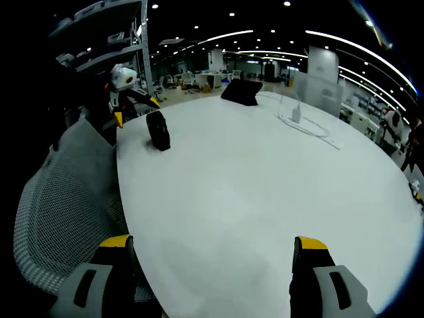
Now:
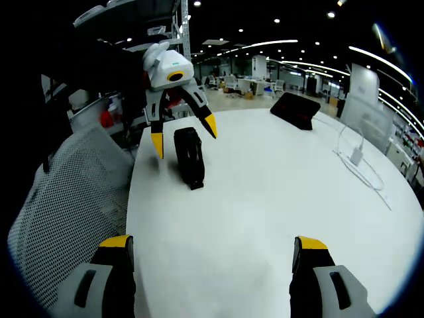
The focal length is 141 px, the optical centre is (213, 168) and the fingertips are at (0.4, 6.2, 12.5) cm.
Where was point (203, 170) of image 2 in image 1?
[168, 136]
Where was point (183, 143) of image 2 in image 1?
[153, 120]
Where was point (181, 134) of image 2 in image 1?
[151, 115]
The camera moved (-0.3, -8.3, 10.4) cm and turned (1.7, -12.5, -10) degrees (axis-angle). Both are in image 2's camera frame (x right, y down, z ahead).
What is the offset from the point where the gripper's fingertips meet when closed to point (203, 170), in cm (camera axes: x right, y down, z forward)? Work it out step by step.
Same point in image 1: (168, 136)
Lens distortion: small
With the camera's turn undone = (168, 136) rotated by (-1.7, 12.5, 10) degrees = (206, 137)
Disparity in y = 137 - 170 = -33 px
Pixels from centre = 137 - 168 = -31 px
Depth = (focal length × move down - pixels from centre × move ahead) / disparity = (141 × (-8.3) - (-31) × 10.4) / (-33) = (-1170.3 - (-322.4)) / (-33) = -847.9 / (-33) = 25.7 cm
Right of the camera = (x - centre x) × depth / focal length = (203 - 213) × 25.7 / 141 = -1.8 cm
Down from the camera = (y - centre y) × depth / focal length = (170 - 168) × 25.7 / 141 = 0.4 cm
From the fingertips = (right, down, depth) - fingertips = (-1.8, 0.4, 25.7) - (0.4, 6.2, 12.5) = (-2.2, -5.8, 13.2) cm
Between the fingers? no
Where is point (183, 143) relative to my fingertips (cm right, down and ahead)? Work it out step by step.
Same point in image 1: (153, 120)
Lens distortion: too large to triangulate
Depth by eye ≈ 24.2 cm
Right of the camera = (x - centre x) × depth / focal length = (183 - 213) × 24.2 / 141 = -5.1 cm
Down from the camera = (y - centre y) × depth / focal length = (143 - 168) × 24.2 / 141 = -4.3 cm
From the fingertips = (right, down, depth) - fingertips = (-5.1, -4.3, 24.2) - (0.4, 6.2, 12.5) = (-5.5, -10.5, 11.7) cm
Between the fingers? no
